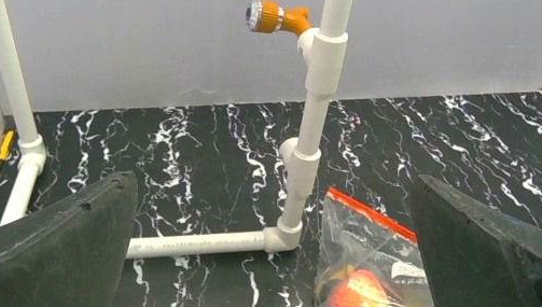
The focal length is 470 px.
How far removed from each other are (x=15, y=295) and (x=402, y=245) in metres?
0.54

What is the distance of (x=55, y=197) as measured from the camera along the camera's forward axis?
0.69 metres

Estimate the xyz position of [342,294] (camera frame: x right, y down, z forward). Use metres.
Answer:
(0.074, 0.145, 0.488)

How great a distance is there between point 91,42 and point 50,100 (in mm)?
142

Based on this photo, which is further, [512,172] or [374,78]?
[374,78]

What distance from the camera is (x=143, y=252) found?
609 millimetres

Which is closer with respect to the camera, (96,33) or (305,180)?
(305,180)

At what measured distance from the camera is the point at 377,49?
2.991ft

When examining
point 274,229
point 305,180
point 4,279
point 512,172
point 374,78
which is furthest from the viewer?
point 374,78

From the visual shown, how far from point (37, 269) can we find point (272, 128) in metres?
0.77

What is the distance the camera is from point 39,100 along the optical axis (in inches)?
32.49

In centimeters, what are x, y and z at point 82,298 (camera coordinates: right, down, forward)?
(-4.5, 3.4, 11.3)

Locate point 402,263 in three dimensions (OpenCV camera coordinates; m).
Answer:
(0.157, 0.131, 0.560)

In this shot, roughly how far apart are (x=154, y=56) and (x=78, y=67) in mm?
130

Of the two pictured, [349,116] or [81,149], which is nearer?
[81,149]

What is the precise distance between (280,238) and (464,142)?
46.1 centimetres

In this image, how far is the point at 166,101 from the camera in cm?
88.1

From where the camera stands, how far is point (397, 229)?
0.58 metres

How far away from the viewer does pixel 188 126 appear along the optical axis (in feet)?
2.77

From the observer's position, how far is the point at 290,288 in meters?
0.61

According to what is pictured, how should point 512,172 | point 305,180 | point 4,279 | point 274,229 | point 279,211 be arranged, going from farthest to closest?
point 512,172 → point 279,211 → point 274,229 → point 305,180 → point 4,279

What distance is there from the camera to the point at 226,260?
0.63 metres

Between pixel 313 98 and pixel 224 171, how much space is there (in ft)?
1.01
